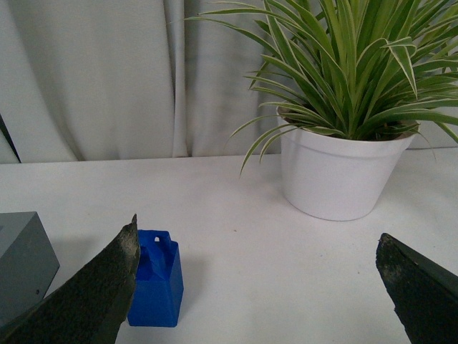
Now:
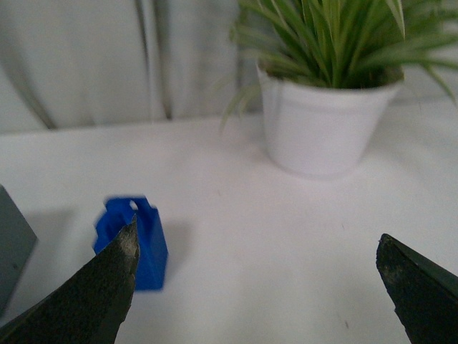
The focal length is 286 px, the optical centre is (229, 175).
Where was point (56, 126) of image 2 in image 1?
[84, 157]
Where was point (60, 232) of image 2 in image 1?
[81, 260]
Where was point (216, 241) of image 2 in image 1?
[231, 279]
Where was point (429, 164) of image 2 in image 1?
[447, 212]
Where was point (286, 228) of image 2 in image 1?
[301, 270]
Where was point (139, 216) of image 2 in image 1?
[161, 249]
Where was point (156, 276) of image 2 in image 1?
[172, 314]
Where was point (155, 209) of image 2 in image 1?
[176, 243]
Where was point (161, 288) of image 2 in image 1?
[176, 326]
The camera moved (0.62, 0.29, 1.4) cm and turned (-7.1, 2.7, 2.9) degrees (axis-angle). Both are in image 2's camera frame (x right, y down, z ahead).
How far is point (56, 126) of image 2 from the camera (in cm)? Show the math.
Match in image 1: (84, 157)
Lens distortion: small
Corrected for the turn = (84, 157) rotated by (7.1, -2.7, -2.9) degrees = (63, 128)
Shift in x = 63 - 56 = 7 px, too small to triangulate
Depth by eye ≈ 50.8 cm
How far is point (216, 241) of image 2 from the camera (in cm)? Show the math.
Match in image 1: (231, 279)
Lens distortion: small
Corrected for the turn = (231, 279) rotated by (7.1, -2.7, -2.9) degrees = (222, 241)
Shift in x = 222 - 216 = 6 px, too small to triangulate
Depth by eye ≈ 30.4 cm
